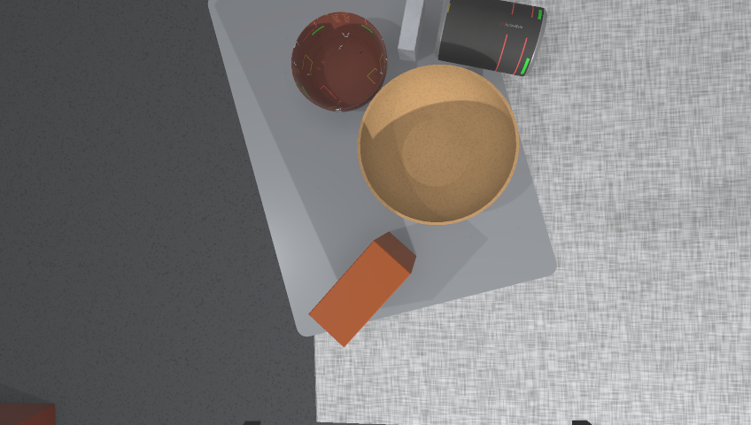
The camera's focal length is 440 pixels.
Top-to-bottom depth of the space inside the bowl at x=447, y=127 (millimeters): 71
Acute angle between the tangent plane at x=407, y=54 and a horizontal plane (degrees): 90
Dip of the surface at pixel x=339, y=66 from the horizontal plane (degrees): 0
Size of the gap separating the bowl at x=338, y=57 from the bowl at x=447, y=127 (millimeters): 8
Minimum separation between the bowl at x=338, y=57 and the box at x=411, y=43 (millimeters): 14
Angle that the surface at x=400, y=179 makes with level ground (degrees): 40
